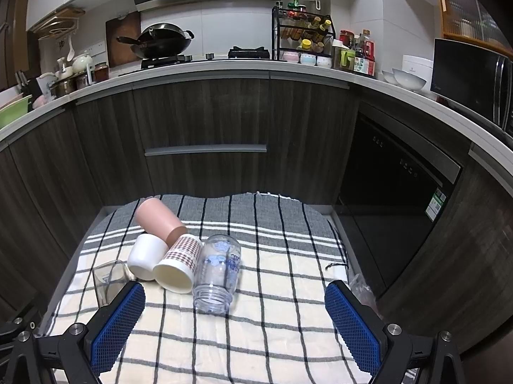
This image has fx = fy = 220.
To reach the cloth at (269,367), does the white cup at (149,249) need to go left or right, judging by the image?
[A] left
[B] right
B

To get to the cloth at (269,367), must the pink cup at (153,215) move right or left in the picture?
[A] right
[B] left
A

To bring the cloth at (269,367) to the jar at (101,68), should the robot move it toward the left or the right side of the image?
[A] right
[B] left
B

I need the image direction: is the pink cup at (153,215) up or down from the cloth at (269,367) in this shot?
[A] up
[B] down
A

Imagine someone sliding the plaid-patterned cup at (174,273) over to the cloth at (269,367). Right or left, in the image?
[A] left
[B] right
B

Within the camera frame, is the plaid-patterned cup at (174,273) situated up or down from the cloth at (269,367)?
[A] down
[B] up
B

